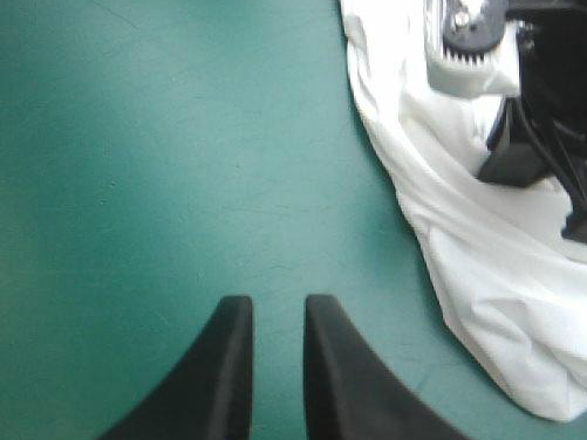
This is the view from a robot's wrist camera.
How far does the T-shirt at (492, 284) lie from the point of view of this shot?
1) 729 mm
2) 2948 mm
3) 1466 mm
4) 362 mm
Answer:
4)
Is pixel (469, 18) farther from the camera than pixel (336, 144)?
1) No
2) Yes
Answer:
1)
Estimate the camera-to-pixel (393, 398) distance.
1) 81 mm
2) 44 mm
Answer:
1)
